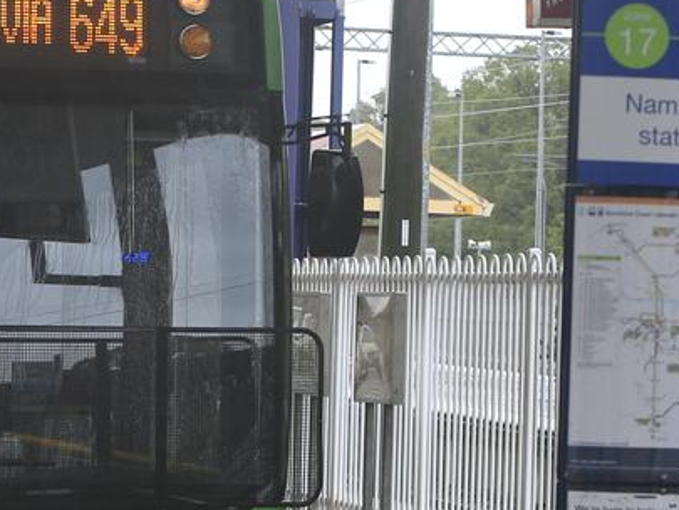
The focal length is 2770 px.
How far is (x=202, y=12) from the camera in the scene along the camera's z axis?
30.3ft

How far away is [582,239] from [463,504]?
1040 cm

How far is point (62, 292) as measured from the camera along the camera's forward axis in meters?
8.85

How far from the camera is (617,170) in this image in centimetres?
886

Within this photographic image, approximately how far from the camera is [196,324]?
29.5 ft

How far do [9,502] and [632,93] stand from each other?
2.36 m

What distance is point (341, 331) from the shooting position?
70.0 ft

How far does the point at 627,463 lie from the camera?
29.3ft

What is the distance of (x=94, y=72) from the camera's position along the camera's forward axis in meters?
9.03

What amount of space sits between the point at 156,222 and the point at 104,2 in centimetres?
75

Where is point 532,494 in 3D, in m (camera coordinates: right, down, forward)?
(1.23, 1.53, 17.92)

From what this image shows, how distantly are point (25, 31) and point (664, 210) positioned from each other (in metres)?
2.14

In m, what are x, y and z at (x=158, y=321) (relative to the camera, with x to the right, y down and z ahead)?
(-0.58, 0.21, 8.94)

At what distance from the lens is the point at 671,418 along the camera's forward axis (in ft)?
29.4

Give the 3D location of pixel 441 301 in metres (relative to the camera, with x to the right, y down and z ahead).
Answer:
(0.71, 0.32, 19.39)

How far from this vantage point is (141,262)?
29.4 feet

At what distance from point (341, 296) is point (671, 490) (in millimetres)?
12397

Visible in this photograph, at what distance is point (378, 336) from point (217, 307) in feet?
33.0
